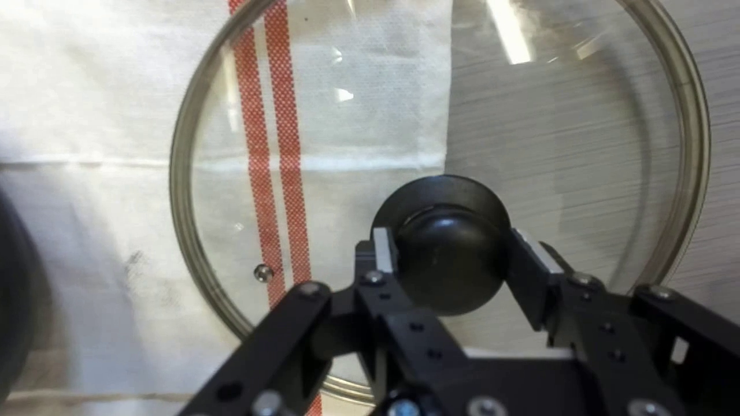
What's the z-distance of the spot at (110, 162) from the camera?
Approximately 20.3 cm
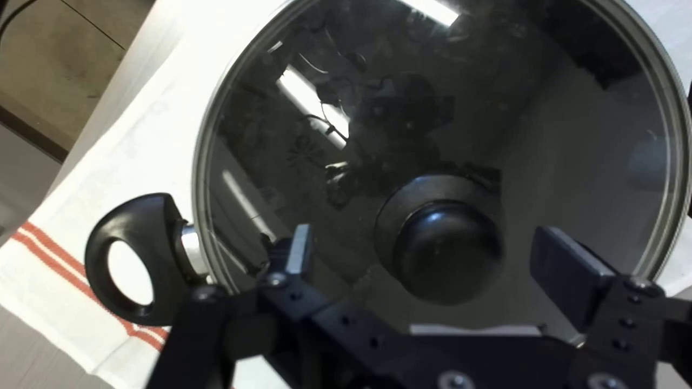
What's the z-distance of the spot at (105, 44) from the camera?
Approximately 121.6 cm
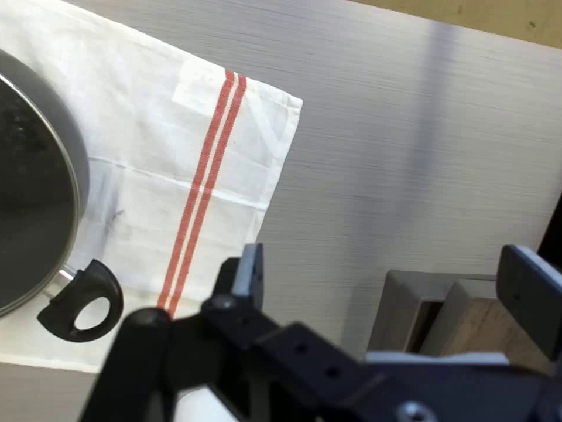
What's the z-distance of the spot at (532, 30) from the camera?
Approximately 132.6 cm
